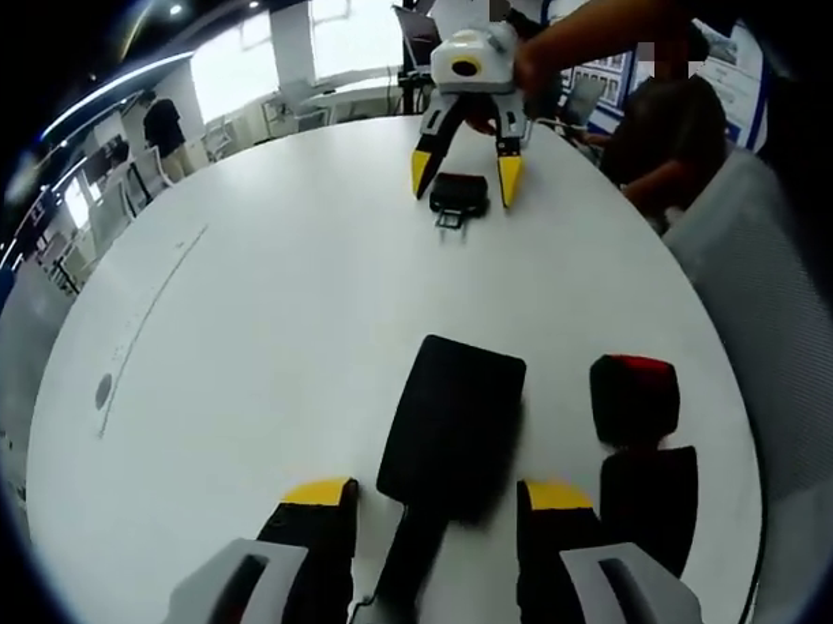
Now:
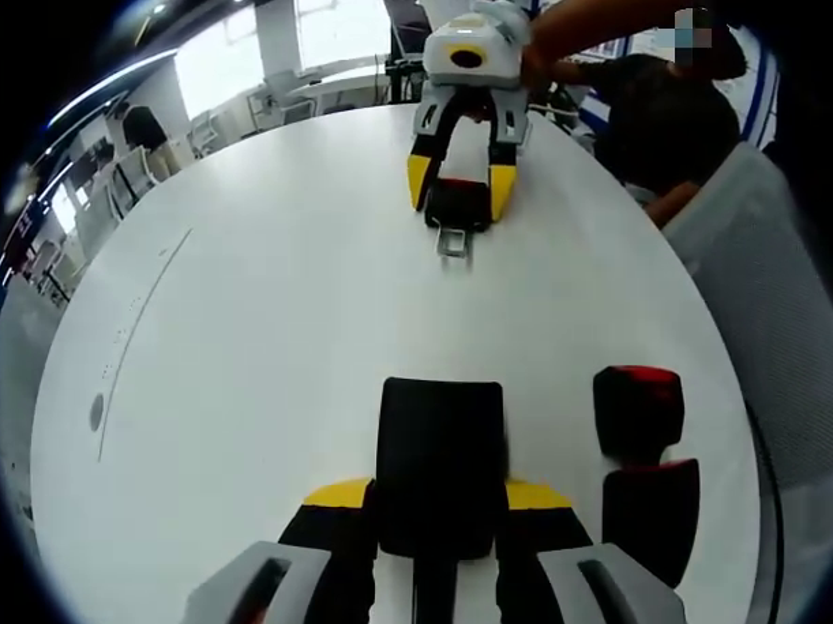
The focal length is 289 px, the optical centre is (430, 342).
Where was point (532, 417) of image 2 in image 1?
[528, 401]
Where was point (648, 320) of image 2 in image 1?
[647, 315]
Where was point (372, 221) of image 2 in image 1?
[380, 219]
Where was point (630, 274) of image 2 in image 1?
[630, 271]
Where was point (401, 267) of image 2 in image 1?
[405, 261]
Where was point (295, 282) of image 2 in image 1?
[304, 273]
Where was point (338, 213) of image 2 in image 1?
[348, 212]
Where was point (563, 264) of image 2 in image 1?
[563, 261]
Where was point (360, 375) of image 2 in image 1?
[361, 357]
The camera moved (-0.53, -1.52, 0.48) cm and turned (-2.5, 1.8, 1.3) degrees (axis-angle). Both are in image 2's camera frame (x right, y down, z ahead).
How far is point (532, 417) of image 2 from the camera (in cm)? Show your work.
In image 1: (528, 401)
Lens distortion: small
With the camera's turn undone = (528, 401) rotated by (2.5, -1.8, -1.3) degrees = (518, 385)
Disparity in y = 385 - 417 = -32 px
Pixels from centre = 385 - 342 = 43 px
Depth = (focal length × move down - pixels from centre × move ahead) / disparity = (289 × (-1.52) - 43 × 0.48) / (-32) = (-439.28 - 20.64) / (-32) = -459.92 / (-32) = 14.4 cm
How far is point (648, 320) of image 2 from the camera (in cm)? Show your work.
In image 1: (647, 315)
Lens distortion: too large to triangulate
Depth by eye ≈ 16.7 cm
